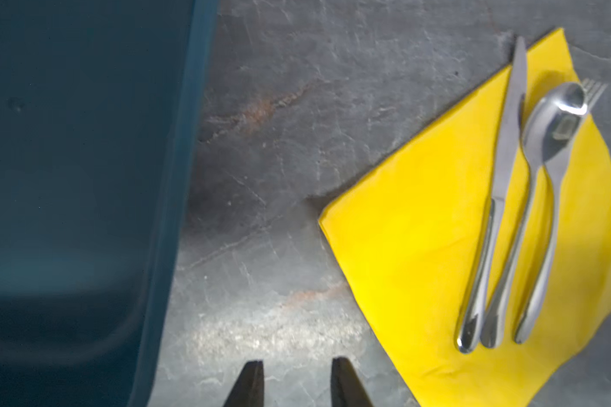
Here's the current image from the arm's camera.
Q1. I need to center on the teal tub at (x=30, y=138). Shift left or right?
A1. left

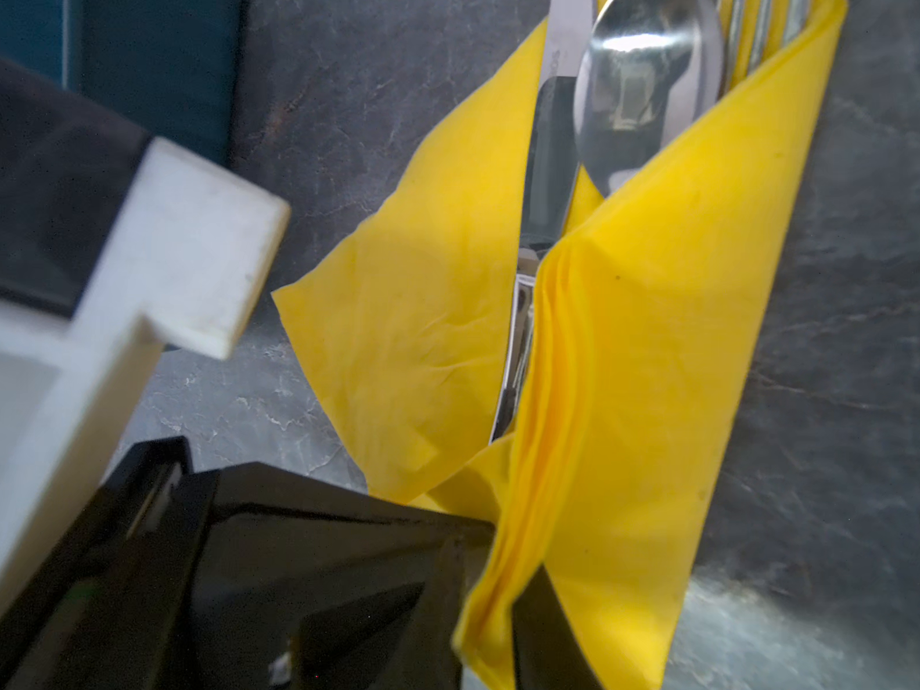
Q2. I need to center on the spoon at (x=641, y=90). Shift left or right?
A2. right

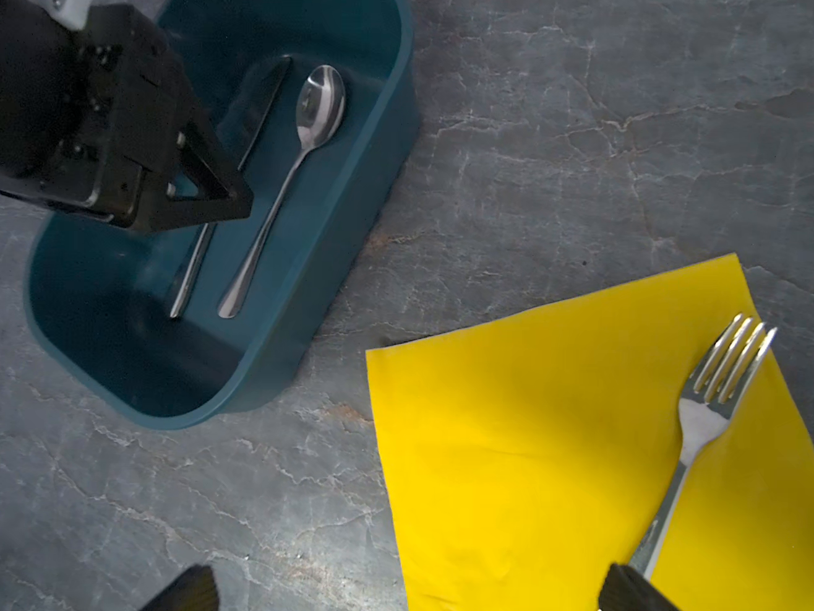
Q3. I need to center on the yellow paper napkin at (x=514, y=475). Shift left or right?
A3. right

